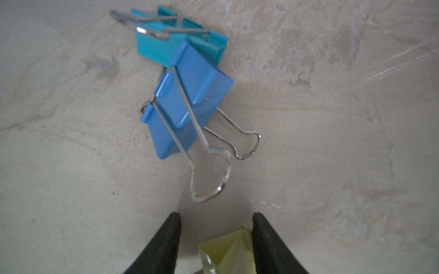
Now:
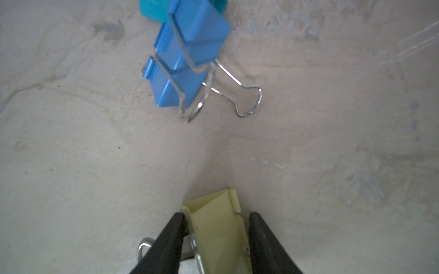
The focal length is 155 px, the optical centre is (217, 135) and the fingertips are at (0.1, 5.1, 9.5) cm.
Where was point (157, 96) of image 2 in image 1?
[158, 149]
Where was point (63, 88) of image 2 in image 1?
[49, 128]
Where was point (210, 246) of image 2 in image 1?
out of view
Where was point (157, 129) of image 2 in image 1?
[155, 172]
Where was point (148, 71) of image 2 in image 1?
[146, 116]
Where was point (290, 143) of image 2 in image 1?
[285, 183]
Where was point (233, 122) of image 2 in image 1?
[232, 163]
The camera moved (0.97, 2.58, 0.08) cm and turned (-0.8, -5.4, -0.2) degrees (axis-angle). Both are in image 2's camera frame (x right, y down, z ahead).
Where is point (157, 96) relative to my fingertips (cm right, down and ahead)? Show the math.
In image 1: (158, 149)
Lens distortion: small
Corrected for the turn = (158, 149) rotated by (0.8, 5.4, 0.2) degrees = (174, 146)
Shift in y = 146 - 96 = 50 px
Pixels from centre = 146 - 135 = 11 px
Depth = (focal length × move down - pixels from centre × move ahead) / shift = (155 × 2.58 - 11 × 0.08) / 50 = (399.9 - 0.88) / 50 = 399.02 / 50 = 8.0 cm
Right of the camera = (x - centre x) × depth / focal length = (157 - 217) × 8.0 / 155 = -3.1 cm
Down from the camera = (y - centre y) × depth / focal length = (96 - 135) × 8.0 / 155 = -2.0 cm
Offset = (right, down, depth) - fingertips = (-3.1, -2.0, 8.0) - (0.1, 5.1, 9.5) = (-3.2, -7.1, -1.5) cm
Would closing now pinch that exact spot? no
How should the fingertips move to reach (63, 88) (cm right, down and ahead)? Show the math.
In image 1: (49, 128)
Lens distortion: small
Corrected for the turn = (49, 128) rotated by (0.8, 5.4, 0.2) degrees = (78, 126)
Shift in y = 126 - 88 = 38 px
Pixels from centre = 126 - 135 = -9 px
Depth = (focal length × move down - pixels from centre × move ahead) / shift = (155 × 2.58 - (-9) × 0.08) / 38 = (399.9 - (-0.72)) / 38 = 400.62 / 38 = 10.5 cm
Right of the camera ≈ -10.5 cm
Down from the camera ≈ -3.0 cm
Offset = (right, down, depth) - fingertips = (-10.5, -3.0, 10.5) - (0.1, 5.1, 9.5) = (-10.6, -8.1, 1.0) cm
Would closing now pinch that exact spot? no
